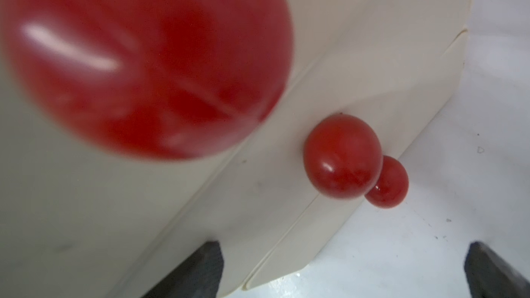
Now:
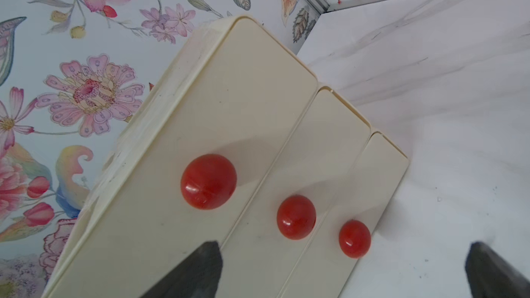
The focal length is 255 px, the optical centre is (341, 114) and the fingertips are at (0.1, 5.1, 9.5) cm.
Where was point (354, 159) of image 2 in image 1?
[427, 66]
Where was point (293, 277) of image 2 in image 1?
[291, 229]
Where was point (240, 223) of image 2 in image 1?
[234, 159]
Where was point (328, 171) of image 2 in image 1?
[392, 81]
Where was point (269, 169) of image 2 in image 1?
[323, 50]
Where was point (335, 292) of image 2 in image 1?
[328, 234]
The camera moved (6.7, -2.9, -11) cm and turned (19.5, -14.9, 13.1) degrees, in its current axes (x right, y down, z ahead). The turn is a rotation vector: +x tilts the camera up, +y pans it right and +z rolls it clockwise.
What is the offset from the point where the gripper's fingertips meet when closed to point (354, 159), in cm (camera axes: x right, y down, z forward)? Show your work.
In image 1: (427, 66)
Lens distortion: small
Without the rotation = (427, 66) rotated by (-19.5, 14.9, -13.1) degrees = (502, 124)
Disparity in x = 502 − 354 = 148 px
Pixels from centre = 502 − 341 = 161 px
Depth = (focal length × move right − pixels from centre × move ahead) ÷ disparity = (255 × 6.7 − 161 × (-11)) ÷ 148 = (1708.5 − (-1771)) ÷ 148 = 3479.5 ÷ 148 = 23.5 cm
Right of the camera ≈ 1.2 cm
Down from the camera ≈ 3.9 cm
From the fingertips = (right, down, depth) − fingertips = (1.2, 3.9, 23.5) − (0.1, 5.1, 9.5) = (1.1, -1.2, 14.0) cm
Between the fingers? no
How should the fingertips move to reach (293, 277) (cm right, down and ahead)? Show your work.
In image 1: (291, 229)
Lens distortion: small
Without the rotation = (291, 229) rotated by (-19.5, 14.9, -13.1) degrees = (400, 360)
Disparity in x = 400 − 293 = 107 px
Pixels from centre = 400 − 341 = 59 px
Depth = (focal length × move right − pixels from centre × move ahead) ÷ disparity = (255 × 6.7 − 59 × (-11)) ÷ 107 = (1708.5 − (-649)) ÷ 107 = 2357.5 ÷ 107 = 22.0 cm
Right of the camera ≈ -4.2 cm
Down from the camera ≈ 13.1 cm
From the fingertips = (right, down, depth) − fingertips = (-4.2, 13.1, 22.0) − (0.1, 5.1, 9.5) = (-4.3, 8.0, 12.5) cm
Between the fingers? no
